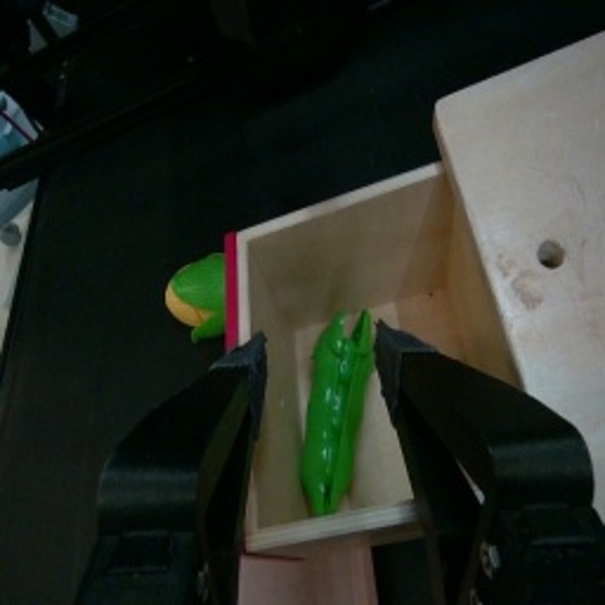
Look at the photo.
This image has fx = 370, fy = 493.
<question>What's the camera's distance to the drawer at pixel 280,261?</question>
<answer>8.1 inches</answer>
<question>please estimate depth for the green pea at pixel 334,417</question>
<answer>8.1 inches</answer>
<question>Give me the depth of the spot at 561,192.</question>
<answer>5.6 inches</answer>
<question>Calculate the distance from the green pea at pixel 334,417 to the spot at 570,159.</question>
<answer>5.5 inches</answer>
